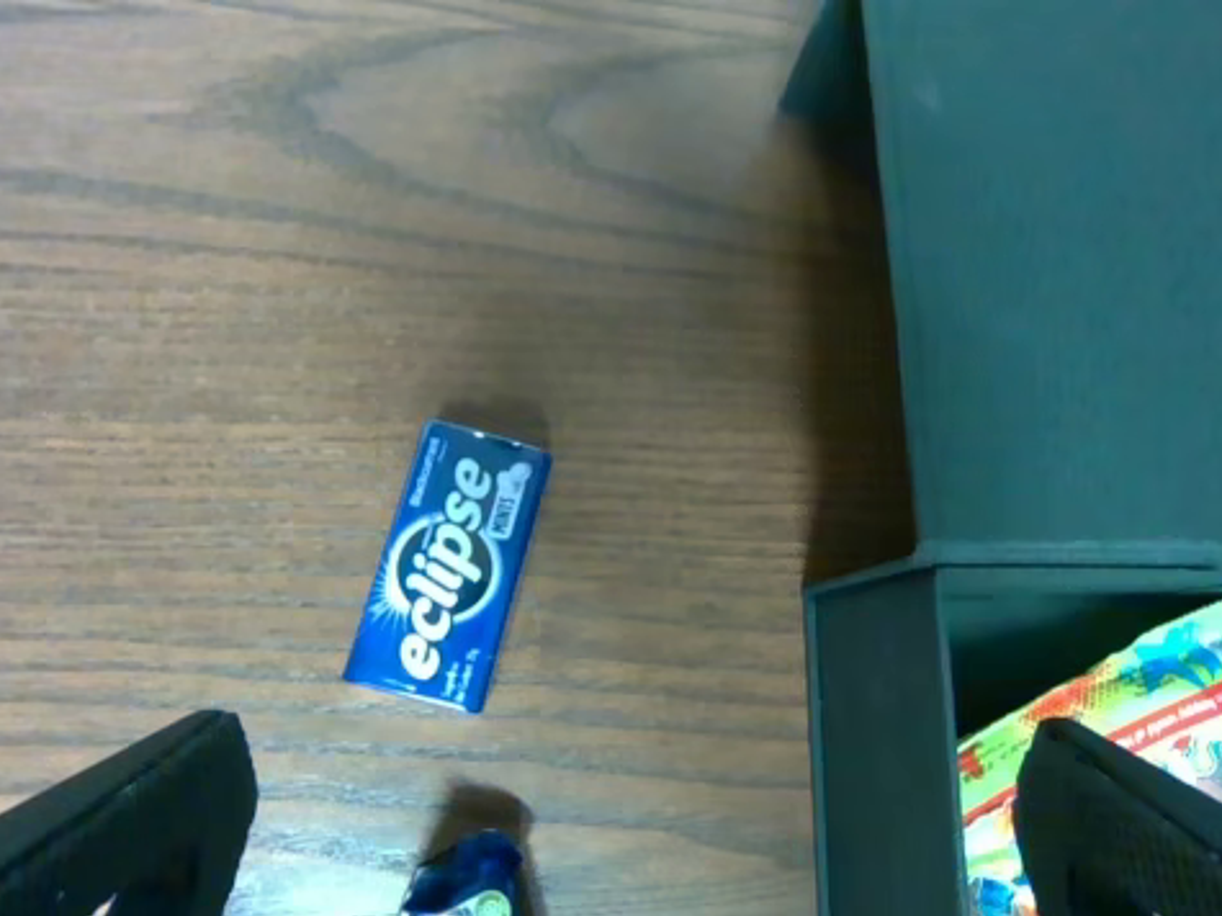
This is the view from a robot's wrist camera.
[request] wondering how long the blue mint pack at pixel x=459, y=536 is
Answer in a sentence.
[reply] The longest visible dimension of the blue mint pack at pixel x=459, y=536 is 7.5 centimetres.
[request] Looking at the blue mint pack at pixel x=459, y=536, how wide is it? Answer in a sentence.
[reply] The estimated width of the blue mint pack at pixel x=459, y=536 is 3.7 centimetres.
